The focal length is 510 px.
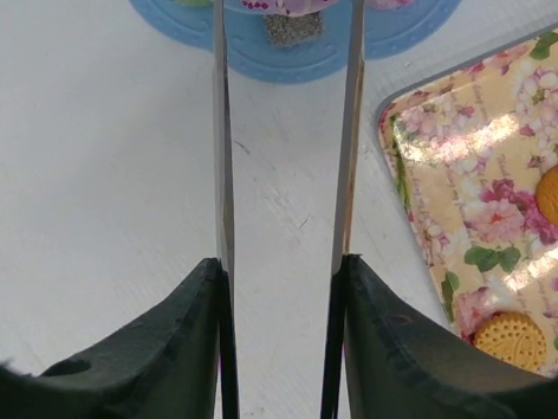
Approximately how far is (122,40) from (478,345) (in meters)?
0.33

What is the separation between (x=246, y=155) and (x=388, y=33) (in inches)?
4.90

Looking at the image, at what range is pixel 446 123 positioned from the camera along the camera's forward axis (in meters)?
0.34

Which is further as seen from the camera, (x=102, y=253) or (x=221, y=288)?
(x=102, y=253)

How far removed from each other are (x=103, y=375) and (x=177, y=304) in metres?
0.04

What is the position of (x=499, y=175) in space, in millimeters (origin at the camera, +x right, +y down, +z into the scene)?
(147, -23, 337)

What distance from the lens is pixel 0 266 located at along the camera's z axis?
1.334ft

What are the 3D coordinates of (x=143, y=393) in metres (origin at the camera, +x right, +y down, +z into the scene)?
(-0.016, 0.022, 0.061)

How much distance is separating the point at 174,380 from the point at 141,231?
32.0 cm

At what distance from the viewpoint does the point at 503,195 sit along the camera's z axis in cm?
33.9

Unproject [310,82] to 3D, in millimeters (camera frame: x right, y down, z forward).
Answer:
(21, -86, 344)

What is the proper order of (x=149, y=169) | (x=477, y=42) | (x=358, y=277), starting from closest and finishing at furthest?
1. (x=358, y=277)
2. (x=477, y=42)
3. (x=149, y=169)

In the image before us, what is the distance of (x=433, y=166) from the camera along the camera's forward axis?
1.125 ft

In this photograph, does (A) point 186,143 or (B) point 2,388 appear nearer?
(B) point 2,388

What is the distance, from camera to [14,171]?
387mm

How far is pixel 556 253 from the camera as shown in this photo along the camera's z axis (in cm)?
34.2

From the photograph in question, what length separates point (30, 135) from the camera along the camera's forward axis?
379 millimetres

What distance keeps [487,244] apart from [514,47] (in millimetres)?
129

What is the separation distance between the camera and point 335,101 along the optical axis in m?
0.34

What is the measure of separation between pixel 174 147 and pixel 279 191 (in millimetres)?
82

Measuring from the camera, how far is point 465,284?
0.36 metres

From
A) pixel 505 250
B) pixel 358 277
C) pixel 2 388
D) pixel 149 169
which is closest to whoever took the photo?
pixel 2 388

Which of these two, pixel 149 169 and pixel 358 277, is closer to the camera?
pixel 358 277
